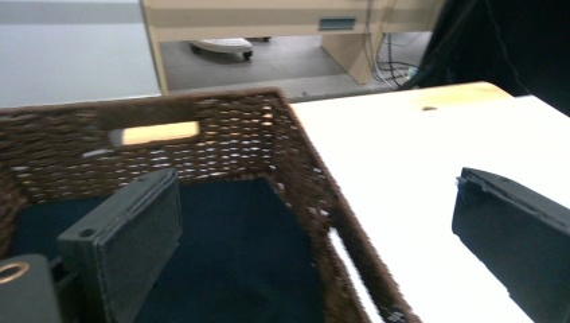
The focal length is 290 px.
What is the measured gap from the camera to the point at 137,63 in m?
1.267

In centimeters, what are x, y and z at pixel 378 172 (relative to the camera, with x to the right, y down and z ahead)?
(12.9, 1.7, 40.1)

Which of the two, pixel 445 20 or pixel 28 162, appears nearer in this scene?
pixel 28 162

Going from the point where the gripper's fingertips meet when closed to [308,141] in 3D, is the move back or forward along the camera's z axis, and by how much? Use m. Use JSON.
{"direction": "forward", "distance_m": 0.133}

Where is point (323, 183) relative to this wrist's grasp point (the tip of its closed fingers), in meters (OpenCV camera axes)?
(0.020, 0.011, 0.117)

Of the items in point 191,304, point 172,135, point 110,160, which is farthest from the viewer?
point 172,135

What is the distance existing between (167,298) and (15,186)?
179mm

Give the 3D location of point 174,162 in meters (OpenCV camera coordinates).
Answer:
(-0.120, 0.001, 0.316)

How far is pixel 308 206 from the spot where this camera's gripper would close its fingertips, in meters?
0.157

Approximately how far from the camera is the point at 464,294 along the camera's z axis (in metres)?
0.288

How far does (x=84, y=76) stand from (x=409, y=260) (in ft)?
4.626

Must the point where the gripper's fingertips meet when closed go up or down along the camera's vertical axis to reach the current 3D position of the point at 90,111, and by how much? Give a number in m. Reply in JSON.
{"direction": "up", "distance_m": 0.050}

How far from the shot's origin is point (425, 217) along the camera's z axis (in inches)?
13.88

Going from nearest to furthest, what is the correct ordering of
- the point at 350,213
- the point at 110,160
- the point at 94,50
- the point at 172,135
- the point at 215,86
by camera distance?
the point at 350,213 < the point at 110,160 < the point at 172,135 < the point at 94,50 < the point at 215,86

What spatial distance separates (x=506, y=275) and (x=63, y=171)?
0.337 meters

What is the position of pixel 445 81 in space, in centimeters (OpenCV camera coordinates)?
(85.0, -41.9, 152.5)

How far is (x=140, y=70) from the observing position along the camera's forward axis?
4.232 ft

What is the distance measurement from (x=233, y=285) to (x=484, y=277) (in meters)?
0.261

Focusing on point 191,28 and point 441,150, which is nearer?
point 441,150

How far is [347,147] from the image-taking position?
0.433m

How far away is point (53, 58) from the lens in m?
1.129

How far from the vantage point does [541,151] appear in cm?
48.1

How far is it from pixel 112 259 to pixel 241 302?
0.202m

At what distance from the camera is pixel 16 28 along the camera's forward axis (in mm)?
1033

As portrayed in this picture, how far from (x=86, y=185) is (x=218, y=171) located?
13.4 cm

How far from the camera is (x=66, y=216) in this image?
11.18 inches

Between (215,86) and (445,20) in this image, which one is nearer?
(445,20)
